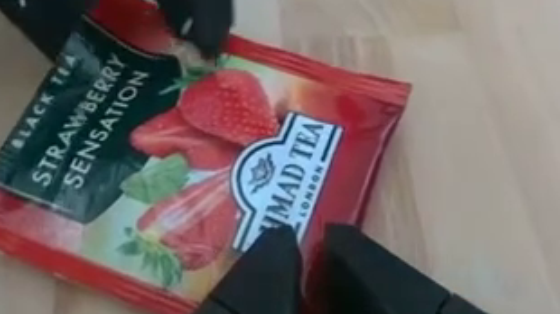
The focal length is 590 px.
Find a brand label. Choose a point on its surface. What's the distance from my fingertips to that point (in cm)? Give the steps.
Where the fingertips would meet: pixel (303, 240), depth ≈ 11.0 cm
Brand label: pixel (282, 166), depth ≈ 12.6 cm
Forward = object depth − fingertip depth = 12.6 − 11.0 = 1.6 cm
Right of the fingertips ≈ -0.3 cm
Down from the fingertips ≈ -1.3 cm
Total distance = √(forward² + right² + down²) = √(1.6² + (-0.3)² + (-1.3)²) = 2.1 cm
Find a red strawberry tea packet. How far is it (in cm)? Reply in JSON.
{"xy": [165, 157], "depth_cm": 13.0}
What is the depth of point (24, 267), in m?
0.124
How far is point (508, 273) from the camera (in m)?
0.121
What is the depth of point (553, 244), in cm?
12.5
